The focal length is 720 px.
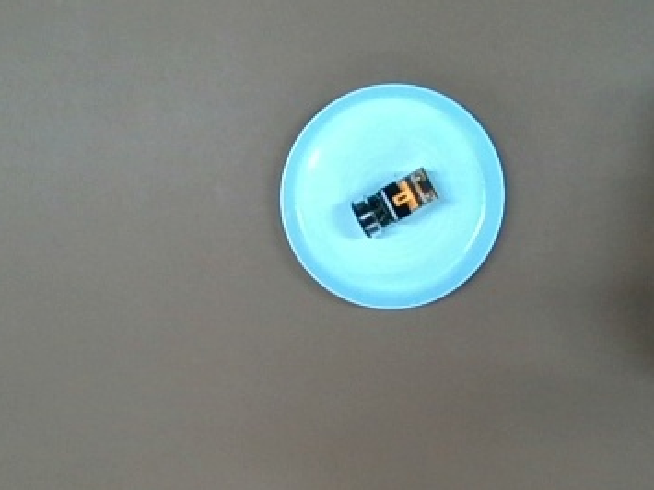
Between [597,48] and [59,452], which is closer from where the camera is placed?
[597,48]

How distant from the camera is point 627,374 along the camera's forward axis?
2.028 ft

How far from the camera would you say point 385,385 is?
2.073 feet

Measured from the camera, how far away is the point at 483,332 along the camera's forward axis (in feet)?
2.044

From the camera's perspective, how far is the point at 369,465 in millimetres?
639

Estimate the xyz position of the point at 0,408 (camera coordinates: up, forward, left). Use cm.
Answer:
(-15.3, 65.5, 30.6)

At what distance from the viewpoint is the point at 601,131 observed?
60.4 centimetres

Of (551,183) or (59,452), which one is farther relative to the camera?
(59,452)

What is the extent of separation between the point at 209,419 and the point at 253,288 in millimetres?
129

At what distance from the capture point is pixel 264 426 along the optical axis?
64.2cm

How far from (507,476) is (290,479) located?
19.9cm

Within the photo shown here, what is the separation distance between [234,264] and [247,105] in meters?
0.136

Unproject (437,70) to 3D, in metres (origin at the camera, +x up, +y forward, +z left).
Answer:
(0.143, 0.608, -0.092)

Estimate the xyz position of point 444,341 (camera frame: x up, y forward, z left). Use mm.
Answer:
(-86, 626, -104)

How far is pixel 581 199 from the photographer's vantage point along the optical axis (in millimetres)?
609

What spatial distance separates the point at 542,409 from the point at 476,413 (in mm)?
59

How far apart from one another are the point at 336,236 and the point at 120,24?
255 millimetres

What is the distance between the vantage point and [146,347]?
0.642m

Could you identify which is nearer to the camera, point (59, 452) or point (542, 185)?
point (542, 185)

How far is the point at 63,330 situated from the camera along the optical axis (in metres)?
0.645

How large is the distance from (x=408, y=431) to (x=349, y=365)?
8.1 centimetres
